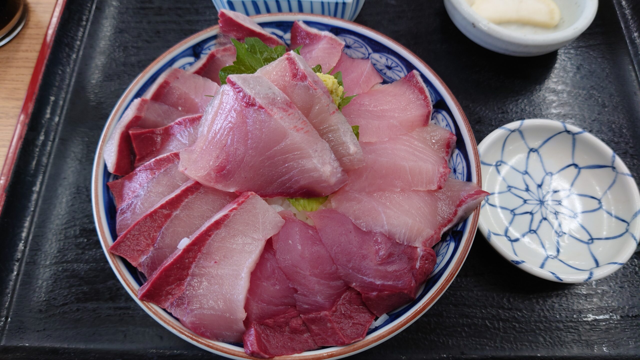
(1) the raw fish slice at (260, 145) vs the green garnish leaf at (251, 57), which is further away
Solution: green garnish leaf
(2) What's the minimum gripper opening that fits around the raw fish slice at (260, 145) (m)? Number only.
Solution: 0.045
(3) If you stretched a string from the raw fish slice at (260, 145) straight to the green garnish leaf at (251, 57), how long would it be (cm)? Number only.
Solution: 5.9
